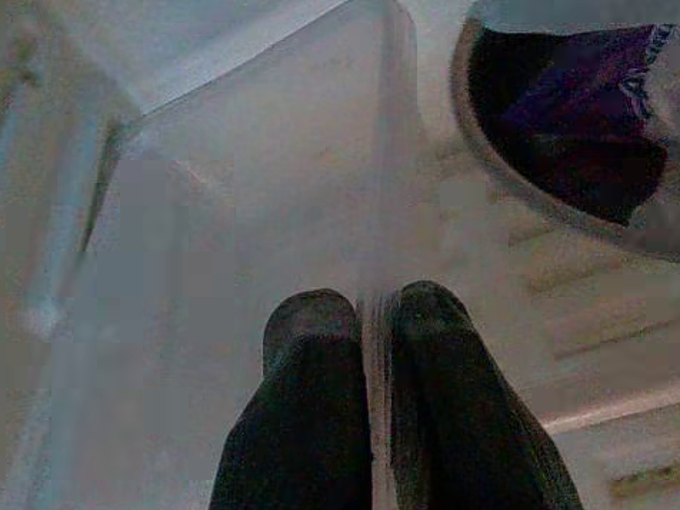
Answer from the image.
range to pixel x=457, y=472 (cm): 6
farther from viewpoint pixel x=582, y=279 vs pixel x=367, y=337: pixel x=582, y=279
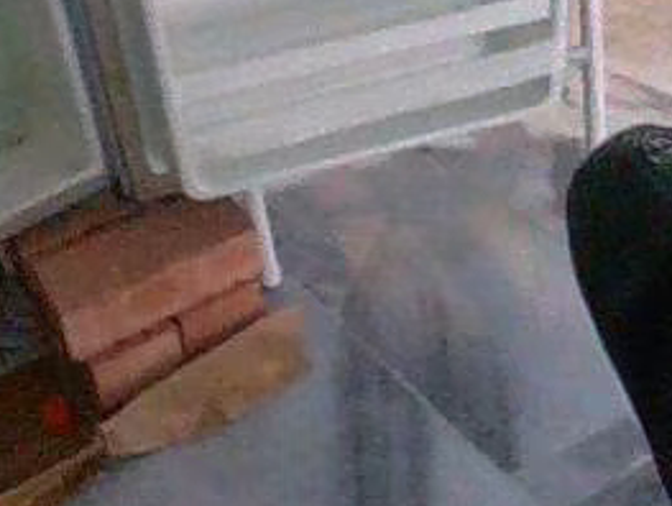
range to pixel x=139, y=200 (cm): 100
